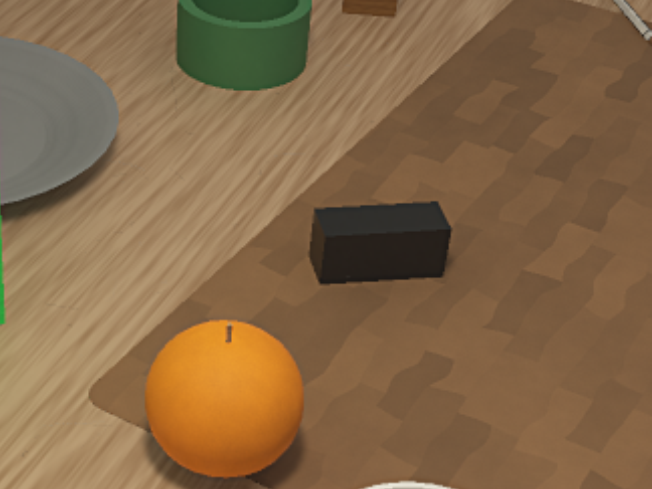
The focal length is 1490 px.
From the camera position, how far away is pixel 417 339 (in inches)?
32.87

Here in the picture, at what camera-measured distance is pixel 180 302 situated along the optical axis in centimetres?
84.2

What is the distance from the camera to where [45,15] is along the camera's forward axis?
111.4 centimetres

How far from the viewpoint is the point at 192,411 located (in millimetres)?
688

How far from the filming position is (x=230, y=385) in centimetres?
68.8

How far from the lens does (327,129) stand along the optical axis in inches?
39.82

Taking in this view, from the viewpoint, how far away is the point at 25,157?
3.094 feet

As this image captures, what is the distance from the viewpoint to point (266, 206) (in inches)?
36.60

